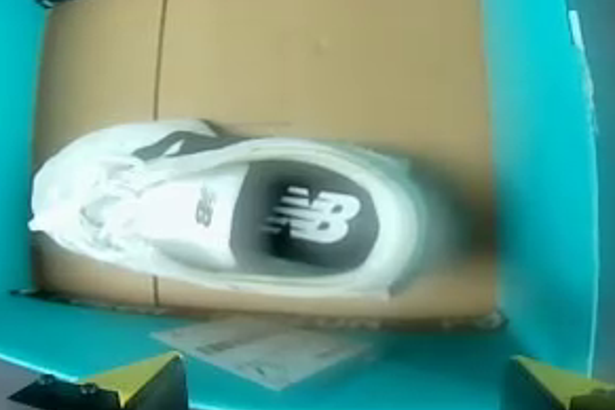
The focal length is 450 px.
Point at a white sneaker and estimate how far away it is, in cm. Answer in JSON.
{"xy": [273, 216], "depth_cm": 25.4}
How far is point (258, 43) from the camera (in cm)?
31.3
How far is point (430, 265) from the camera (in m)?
0.297
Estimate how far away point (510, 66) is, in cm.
24.2
